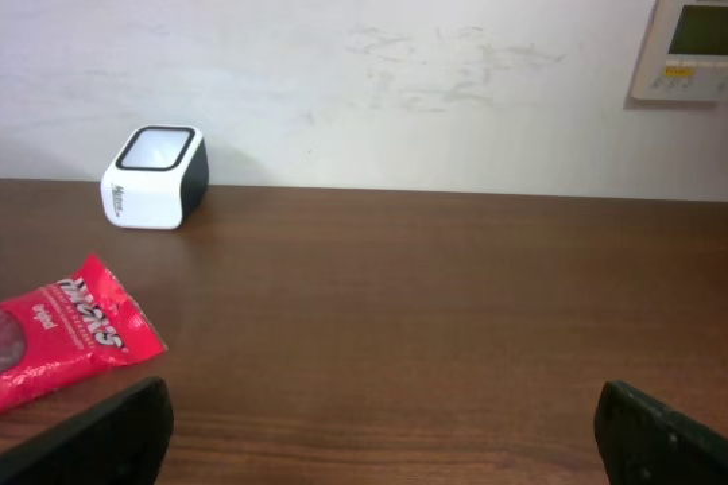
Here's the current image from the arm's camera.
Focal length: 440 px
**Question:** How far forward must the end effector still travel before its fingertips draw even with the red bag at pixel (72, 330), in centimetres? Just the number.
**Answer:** 18.3

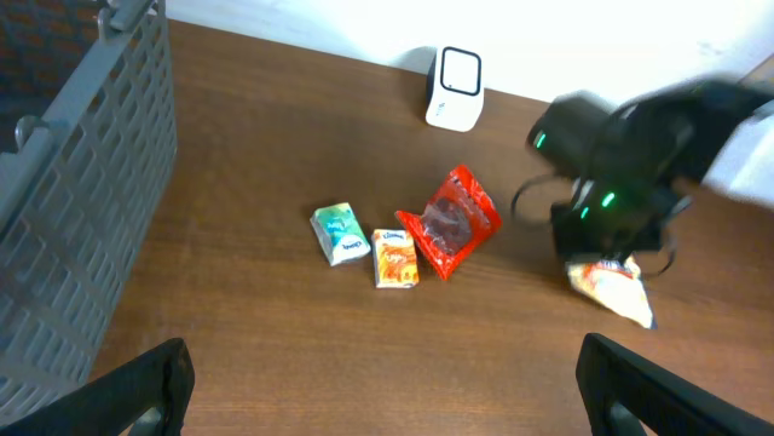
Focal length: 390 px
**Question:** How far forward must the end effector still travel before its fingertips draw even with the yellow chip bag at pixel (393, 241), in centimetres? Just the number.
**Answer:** 37.5

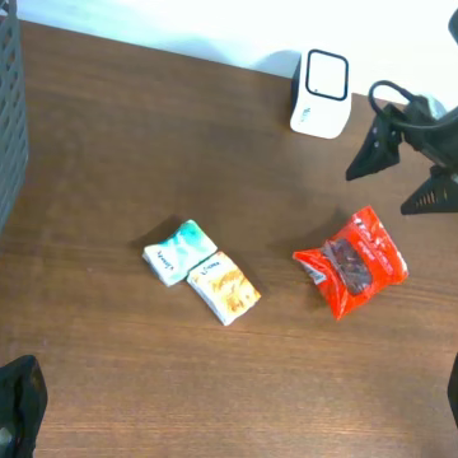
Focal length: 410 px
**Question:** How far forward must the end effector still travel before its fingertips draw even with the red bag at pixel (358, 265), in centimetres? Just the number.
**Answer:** 38.0

